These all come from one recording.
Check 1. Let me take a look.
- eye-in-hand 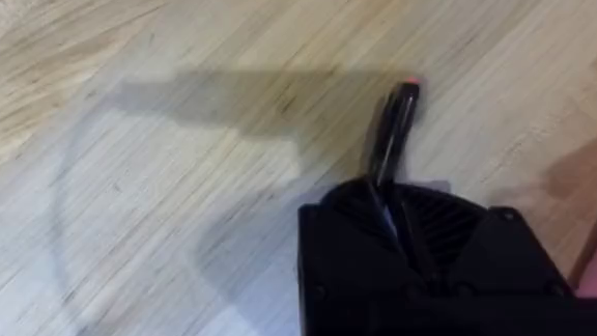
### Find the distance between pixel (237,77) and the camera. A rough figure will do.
Approx. 20 cm.

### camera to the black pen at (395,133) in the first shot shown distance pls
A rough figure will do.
Approx. 20 cm.

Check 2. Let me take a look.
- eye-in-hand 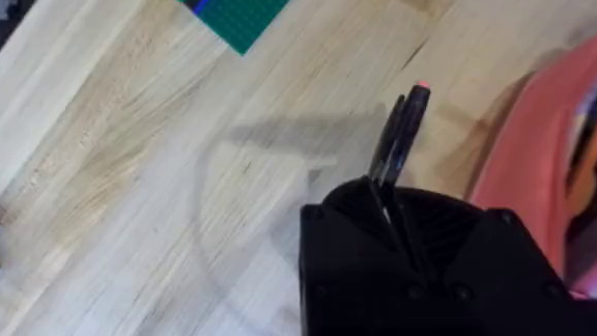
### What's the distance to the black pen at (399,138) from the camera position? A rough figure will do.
Approx. 20 cm.

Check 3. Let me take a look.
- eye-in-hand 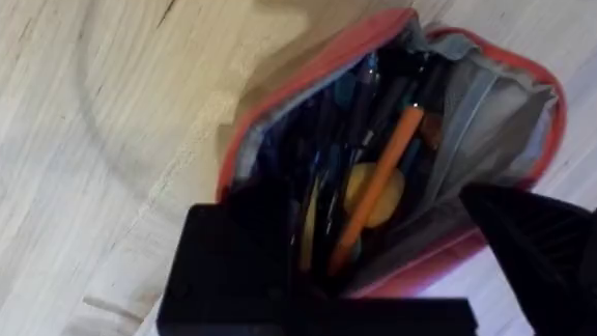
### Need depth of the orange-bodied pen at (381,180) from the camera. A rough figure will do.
Approx. 22 cm.

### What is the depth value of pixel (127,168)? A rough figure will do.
Approx. 25 cm.

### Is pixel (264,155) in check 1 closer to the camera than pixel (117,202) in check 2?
Yes.

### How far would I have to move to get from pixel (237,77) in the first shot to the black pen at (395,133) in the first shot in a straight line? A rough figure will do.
Approx. 9 cm.

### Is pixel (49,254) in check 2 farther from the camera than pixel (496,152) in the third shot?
Yes.

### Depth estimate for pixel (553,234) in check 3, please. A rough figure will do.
Approx. 16 cm.

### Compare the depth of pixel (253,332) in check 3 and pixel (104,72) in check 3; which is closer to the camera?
Pixel (253,332) in check 3.

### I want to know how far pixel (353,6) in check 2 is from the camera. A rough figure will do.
Approx. 33 cm.

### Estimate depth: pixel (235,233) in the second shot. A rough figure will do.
Approx. 34 cm.

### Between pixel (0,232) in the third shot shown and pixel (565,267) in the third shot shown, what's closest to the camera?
Pixel (565,267) in the third shot shown.

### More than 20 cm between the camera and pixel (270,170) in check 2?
Yes.

